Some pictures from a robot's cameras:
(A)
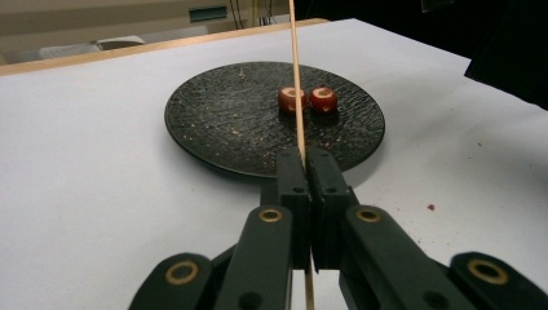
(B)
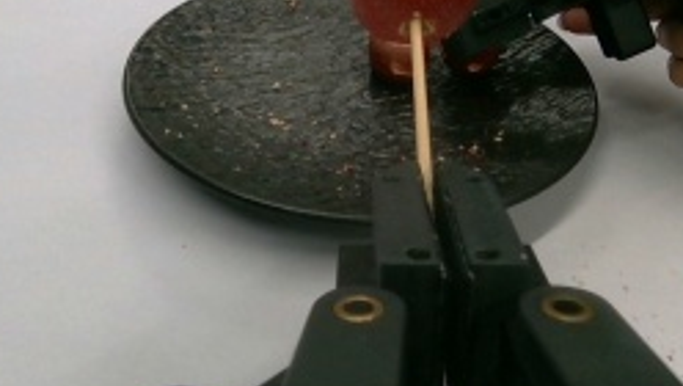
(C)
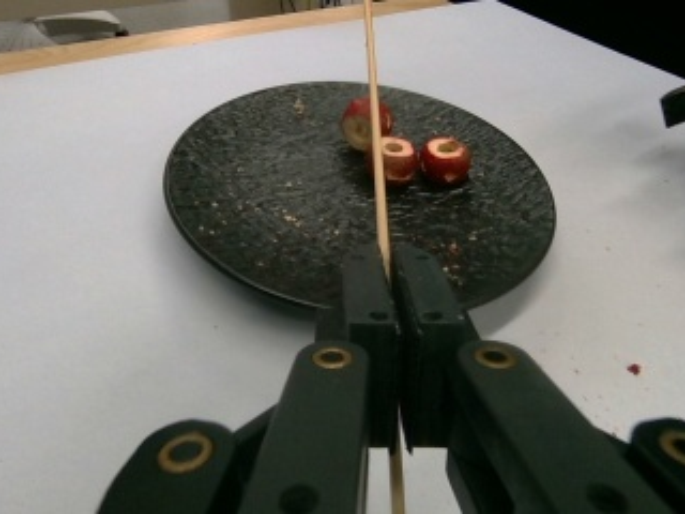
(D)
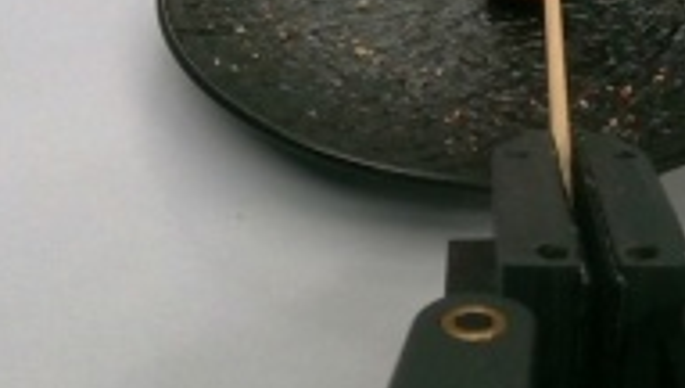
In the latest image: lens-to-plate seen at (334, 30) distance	25.7 cm
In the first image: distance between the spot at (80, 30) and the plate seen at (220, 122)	127.1 cm
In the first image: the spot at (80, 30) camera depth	116.2 cm
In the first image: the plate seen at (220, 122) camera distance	26.8 cm
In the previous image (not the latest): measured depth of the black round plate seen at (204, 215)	22.1 cm
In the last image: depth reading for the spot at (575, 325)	7.8 cm
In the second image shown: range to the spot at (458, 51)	27.0 cm
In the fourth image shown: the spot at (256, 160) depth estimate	23.1 cm
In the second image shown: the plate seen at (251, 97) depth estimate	26.8 cm
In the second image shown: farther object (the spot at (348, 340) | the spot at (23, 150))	the spot at (23, 150)
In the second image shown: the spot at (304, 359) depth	6.3 cm
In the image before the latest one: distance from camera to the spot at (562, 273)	24.5 cm
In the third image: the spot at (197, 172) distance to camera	24.5 cm
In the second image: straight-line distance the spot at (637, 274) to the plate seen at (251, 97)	17.3 cm
